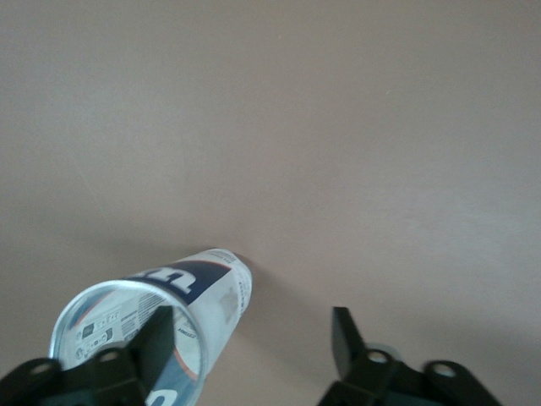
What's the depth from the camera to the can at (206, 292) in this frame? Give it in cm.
20.8 cm
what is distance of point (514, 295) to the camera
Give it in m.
0.331 m
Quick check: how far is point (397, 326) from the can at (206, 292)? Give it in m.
0.226 m
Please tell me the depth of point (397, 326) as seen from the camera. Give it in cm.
33.8 cm
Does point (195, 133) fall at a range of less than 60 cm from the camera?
yes
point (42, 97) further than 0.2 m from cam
yes
